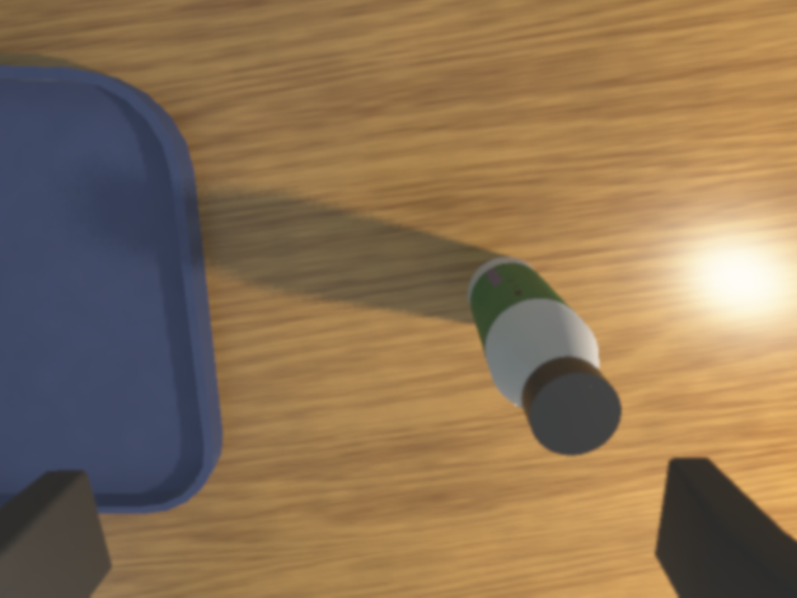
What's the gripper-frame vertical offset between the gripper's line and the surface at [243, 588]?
236 mm down
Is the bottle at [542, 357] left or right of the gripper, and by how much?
49 mm right
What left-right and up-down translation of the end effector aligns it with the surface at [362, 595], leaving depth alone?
39 mm left / 244 mm down
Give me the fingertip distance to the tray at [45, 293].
~287 mm
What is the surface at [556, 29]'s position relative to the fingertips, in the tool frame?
75 mm right / 119 mm up / 205 mm forward
